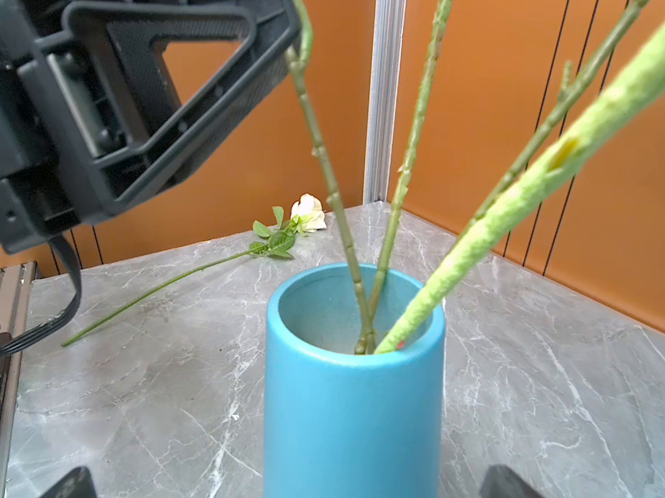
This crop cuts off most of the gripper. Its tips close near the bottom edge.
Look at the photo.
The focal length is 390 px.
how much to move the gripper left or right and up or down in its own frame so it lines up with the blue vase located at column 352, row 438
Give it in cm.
right by 2.4 cm / down by 2.7 cm
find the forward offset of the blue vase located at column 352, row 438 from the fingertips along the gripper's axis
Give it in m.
0.035 m
